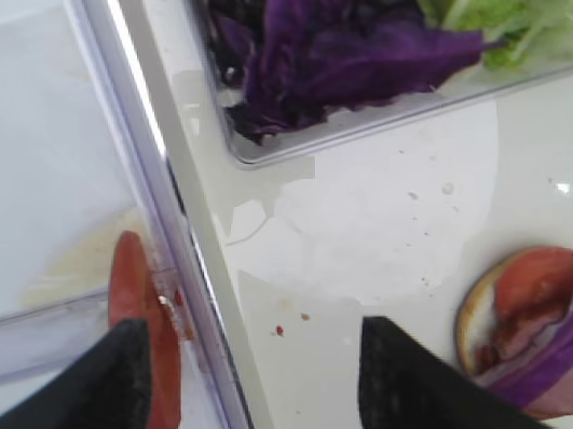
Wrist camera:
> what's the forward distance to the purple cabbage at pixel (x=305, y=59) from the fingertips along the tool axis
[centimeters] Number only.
11.8
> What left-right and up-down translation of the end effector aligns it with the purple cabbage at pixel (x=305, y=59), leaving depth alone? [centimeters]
right by 2.1, up by 5.8
